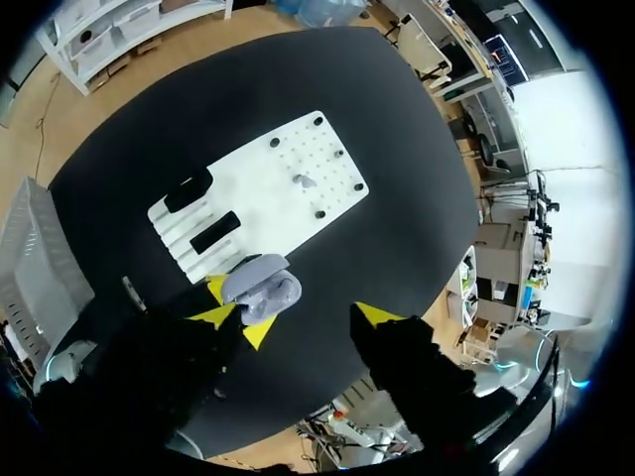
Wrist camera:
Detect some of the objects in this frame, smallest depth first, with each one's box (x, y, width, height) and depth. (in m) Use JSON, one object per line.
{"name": "small gray plastic part", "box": [221, 254, 81, 71], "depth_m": 0.134}
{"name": "small gray plastic part", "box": [293, 175, 24, 13], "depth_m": 0.258}
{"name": "white plastic board", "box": [148, 111, 221, 172], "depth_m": 0.282}
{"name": "white storage bin", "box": [446, 246, 30, 53], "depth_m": 1.321}
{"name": "white storage bin", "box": [447, 293, 24, 35], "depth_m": 1.341}

